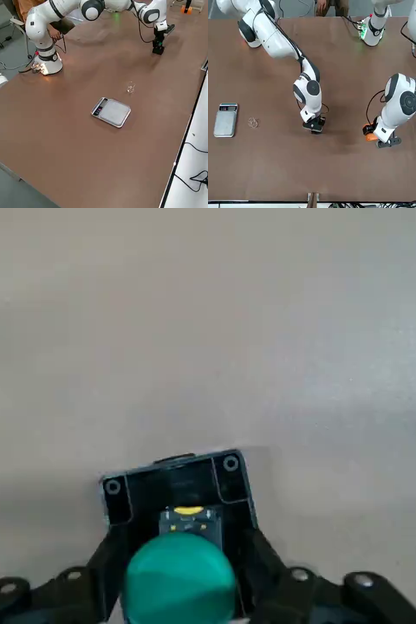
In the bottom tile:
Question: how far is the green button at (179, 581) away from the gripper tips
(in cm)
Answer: 3.5 centimeters

